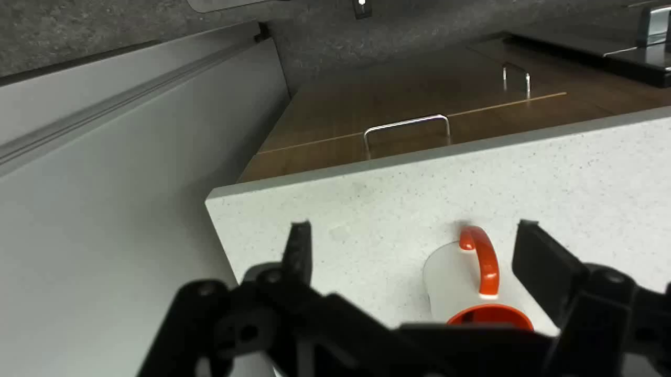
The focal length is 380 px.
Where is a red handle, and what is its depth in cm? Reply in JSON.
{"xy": [474, 240], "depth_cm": 36.4}
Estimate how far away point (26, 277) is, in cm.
29.4
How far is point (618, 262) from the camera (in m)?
0.419
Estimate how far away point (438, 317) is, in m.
0.366
